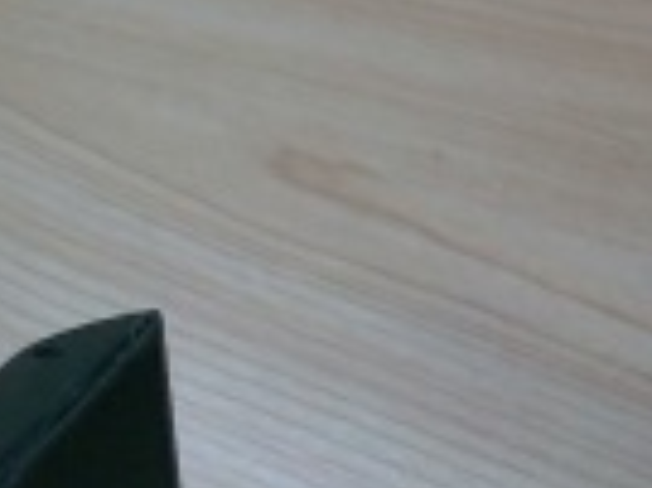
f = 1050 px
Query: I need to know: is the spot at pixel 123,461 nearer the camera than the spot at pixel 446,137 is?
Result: yes
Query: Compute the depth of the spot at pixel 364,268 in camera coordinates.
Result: around 174 mm
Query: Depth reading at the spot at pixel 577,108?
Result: around 180 mm
